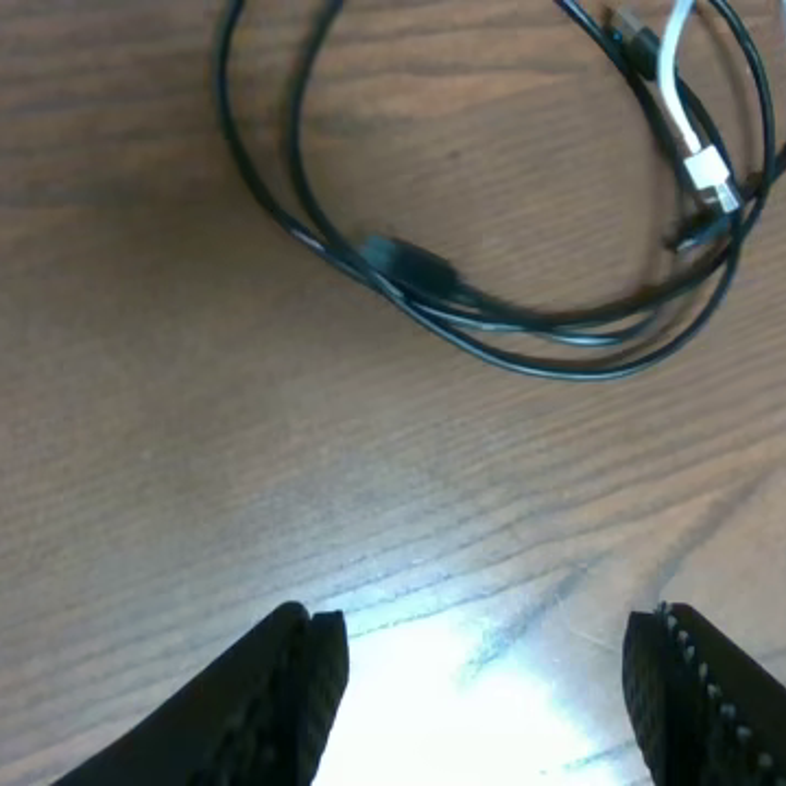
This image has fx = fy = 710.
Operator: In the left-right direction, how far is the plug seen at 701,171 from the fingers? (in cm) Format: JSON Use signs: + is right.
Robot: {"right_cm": 8.9}
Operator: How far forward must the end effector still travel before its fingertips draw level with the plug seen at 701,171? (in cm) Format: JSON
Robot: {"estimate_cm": 23.6}
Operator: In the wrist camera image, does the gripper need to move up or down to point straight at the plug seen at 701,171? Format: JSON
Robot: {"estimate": "up"}
